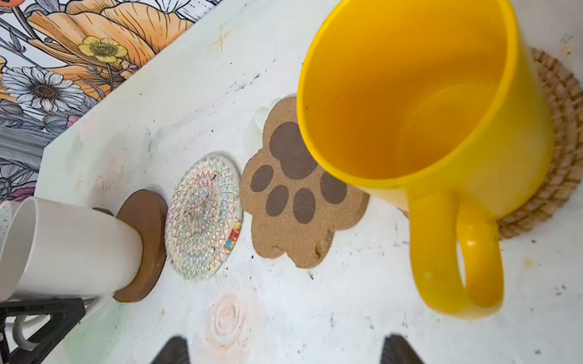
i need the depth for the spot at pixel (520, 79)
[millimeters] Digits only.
108

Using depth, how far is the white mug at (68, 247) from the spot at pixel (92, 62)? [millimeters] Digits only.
345

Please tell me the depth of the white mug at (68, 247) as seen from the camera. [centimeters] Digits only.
31.2

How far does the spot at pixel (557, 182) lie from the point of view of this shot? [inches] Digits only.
6.9

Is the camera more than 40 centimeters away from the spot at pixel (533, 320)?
No

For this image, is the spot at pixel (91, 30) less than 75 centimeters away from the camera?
Yes

